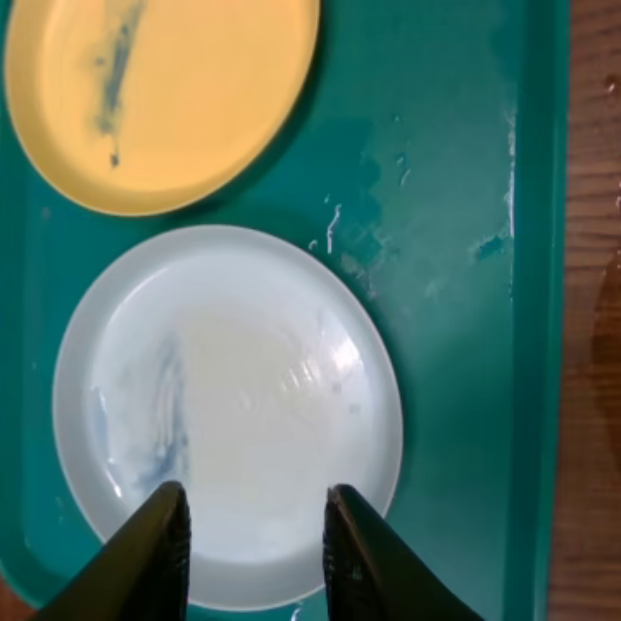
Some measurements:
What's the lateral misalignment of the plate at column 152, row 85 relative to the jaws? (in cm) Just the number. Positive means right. -5.7
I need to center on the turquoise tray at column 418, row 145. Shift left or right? right
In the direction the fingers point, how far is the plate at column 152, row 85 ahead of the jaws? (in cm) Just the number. 25.3
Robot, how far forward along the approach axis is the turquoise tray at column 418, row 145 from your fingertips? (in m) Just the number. 0.191
